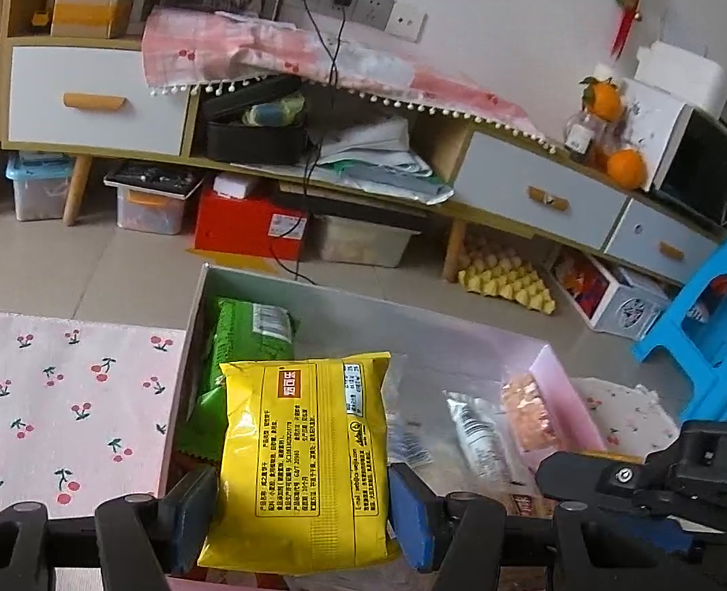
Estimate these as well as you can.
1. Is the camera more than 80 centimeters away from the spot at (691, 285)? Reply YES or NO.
YES.
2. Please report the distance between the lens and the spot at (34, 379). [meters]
The z-distance from the camera to the spot at (34, 379) is 0.228 meters.
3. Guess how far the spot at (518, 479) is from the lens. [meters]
Looking through the camera, the spot at (518, 479) is about 0.249 meters away.
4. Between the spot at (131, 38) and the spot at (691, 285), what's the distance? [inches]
The distance of the spot at (131, 38) from the spot at (691, 285) is about 55.9 inches.
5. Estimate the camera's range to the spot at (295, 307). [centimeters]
In camera coordinates, the spot at (295, 307) has a depth of 31.1 centimeters.
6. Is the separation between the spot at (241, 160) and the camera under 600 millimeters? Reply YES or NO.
NO.
